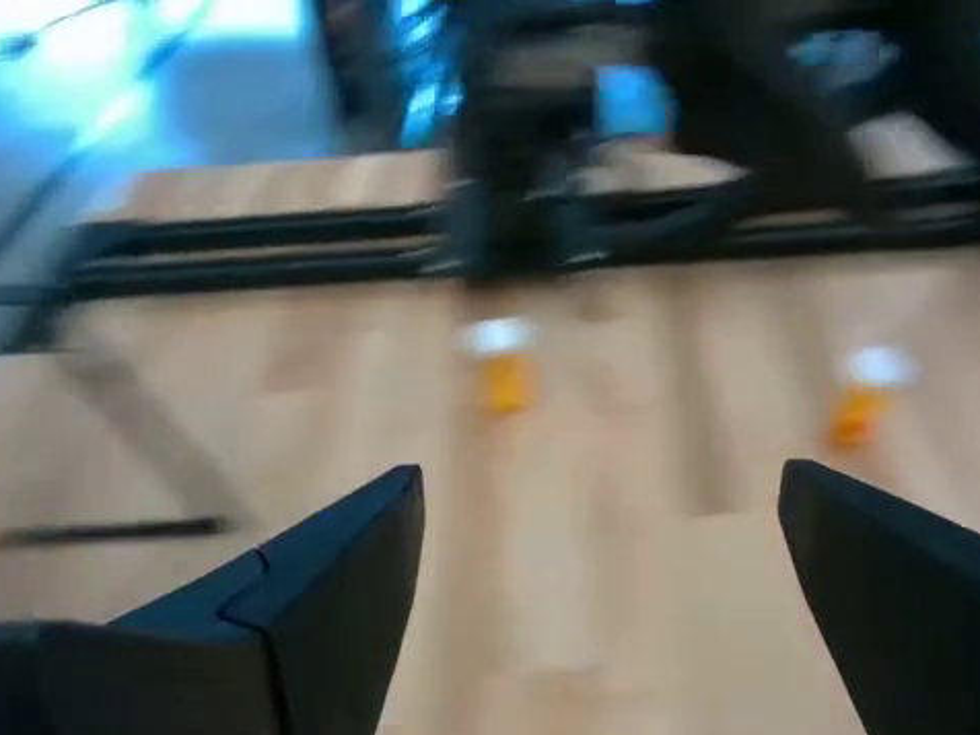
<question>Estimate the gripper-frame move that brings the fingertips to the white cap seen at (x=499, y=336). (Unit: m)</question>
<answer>left 0.035 m / down 0.056 m / forward 0.278 m</answer>
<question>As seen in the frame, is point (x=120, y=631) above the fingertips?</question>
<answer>no</answer>
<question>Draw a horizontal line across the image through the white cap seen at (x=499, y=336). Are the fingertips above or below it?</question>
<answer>below</answer>
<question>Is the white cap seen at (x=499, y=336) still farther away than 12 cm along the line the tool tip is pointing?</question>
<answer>yes</answer>
